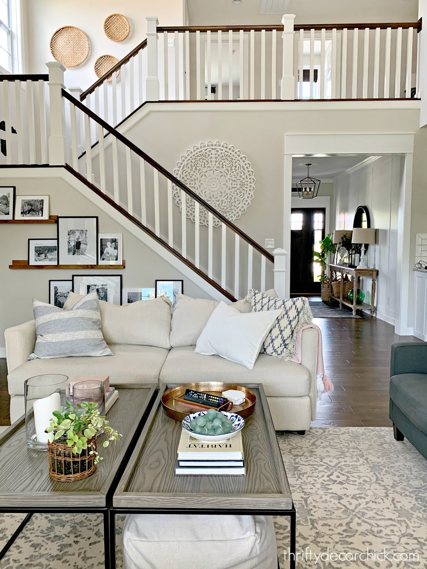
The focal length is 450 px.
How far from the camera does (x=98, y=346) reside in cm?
310

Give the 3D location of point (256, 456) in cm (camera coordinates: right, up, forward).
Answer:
(16, -65, 170)

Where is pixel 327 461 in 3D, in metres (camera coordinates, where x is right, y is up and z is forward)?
(0.64, -1.00, 2.57)

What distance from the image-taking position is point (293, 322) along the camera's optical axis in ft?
9.74

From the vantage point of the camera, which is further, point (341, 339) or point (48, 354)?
point (341, 339)

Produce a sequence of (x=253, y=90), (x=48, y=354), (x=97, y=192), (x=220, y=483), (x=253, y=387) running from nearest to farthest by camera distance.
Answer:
(x=220, y=483), (x=253, y=387), (x=48, y=354), (x=97, y=192), (x=253, y=90)

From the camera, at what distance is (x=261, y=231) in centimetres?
578

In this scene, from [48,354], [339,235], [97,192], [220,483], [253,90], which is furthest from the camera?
[339,235]

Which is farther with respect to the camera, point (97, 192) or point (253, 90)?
point (253, 90)

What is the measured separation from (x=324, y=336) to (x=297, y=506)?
3932 mm

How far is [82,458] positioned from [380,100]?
5463mm

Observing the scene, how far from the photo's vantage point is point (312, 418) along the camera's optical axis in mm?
2920

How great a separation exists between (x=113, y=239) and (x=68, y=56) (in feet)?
12.5

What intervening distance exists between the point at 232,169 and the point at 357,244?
3.58 metres

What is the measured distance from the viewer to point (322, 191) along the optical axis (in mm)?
10883

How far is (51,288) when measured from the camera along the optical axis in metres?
4.55

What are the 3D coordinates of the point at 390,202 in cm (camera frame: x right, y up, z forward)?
(272, 125, 698)

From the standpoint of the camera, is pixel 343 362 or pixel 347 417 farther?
pixel 343 362

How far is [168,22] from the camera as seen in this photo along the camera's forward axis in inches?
260

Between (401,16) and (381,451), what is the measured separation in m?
7.68

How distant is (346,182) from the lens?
31.4ft

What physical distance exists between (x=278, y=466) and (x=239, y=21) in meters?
8.01

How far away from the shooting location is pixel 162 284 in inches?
177
